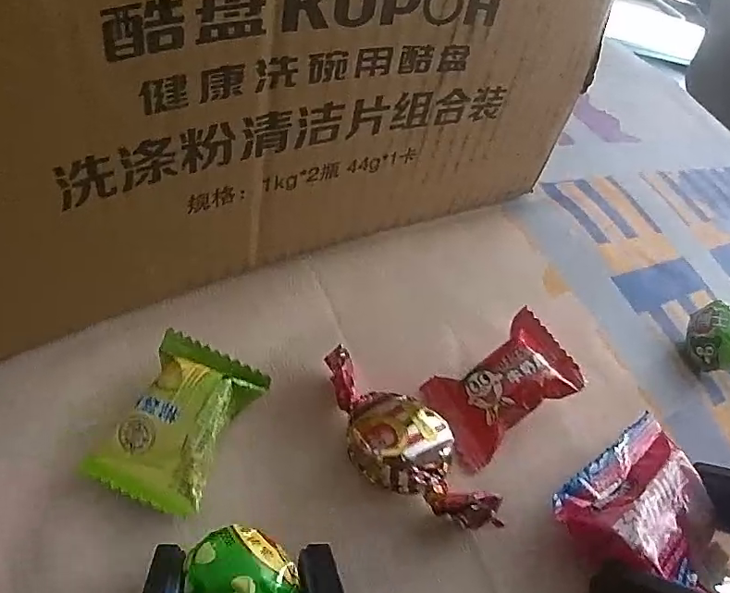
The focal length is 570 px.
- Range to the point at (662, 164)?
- 0.295 m.
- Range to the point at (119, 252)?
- 0.135 m.
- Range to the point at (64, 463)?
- 0.122 m.
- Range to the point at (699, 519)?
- 0.128 m.
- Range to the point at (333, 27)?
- 0.121 m.
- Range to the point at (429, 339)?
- 0.171 m.
